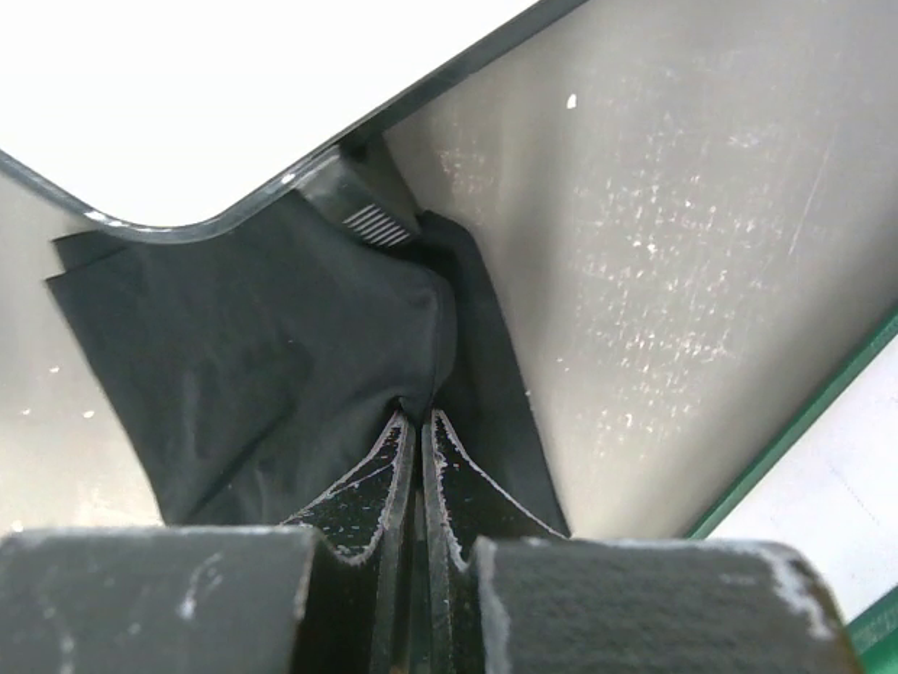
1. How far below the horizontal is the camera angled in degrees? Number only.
65
